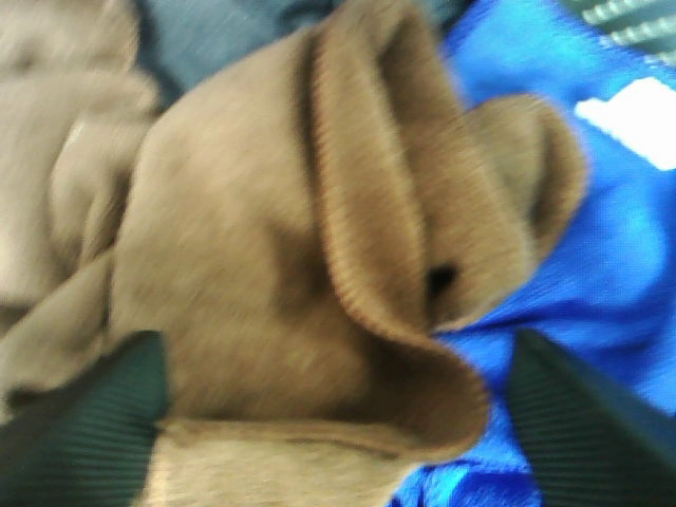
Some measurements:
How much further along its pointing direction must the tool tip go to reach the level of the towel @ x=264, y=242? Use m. Roughly 0.015 m.
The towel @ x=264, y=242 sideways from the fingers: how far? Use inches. About 0.7 in to the left, I think.
